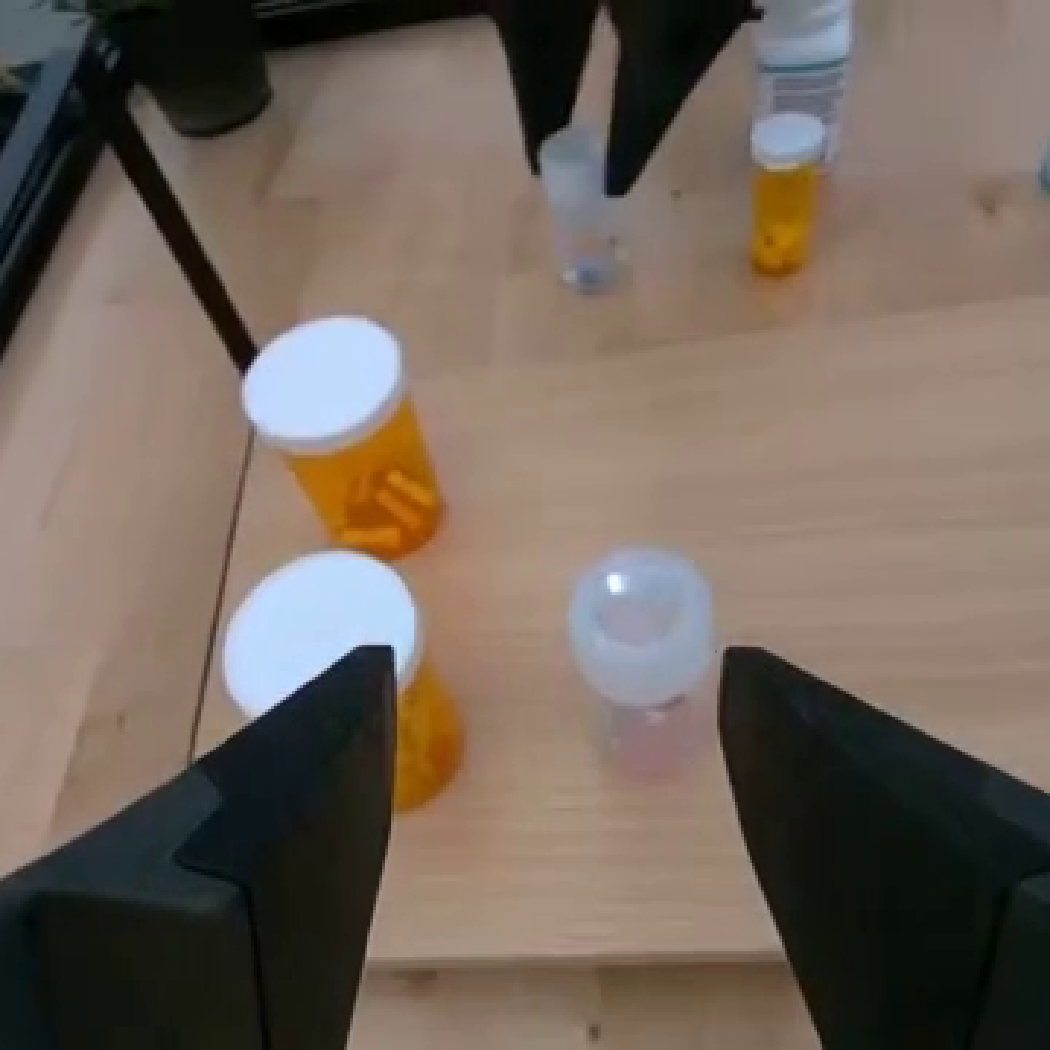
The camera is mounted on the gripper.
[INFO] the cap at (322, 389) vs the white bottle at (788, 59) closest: the cap
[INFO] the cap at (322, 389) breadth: 4 centimetres
